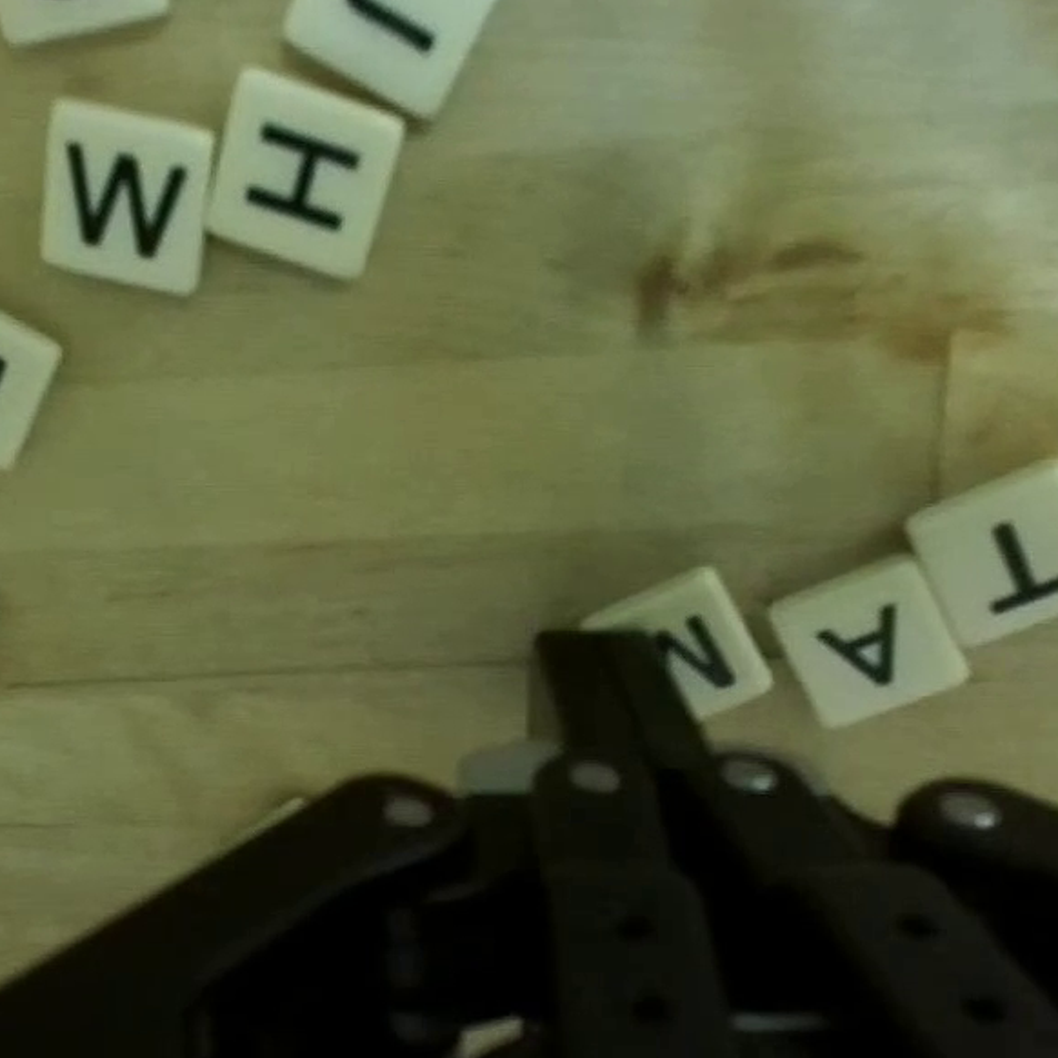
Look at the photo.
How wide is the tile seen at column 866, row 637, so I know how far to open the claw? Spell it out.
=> Two centimetres.
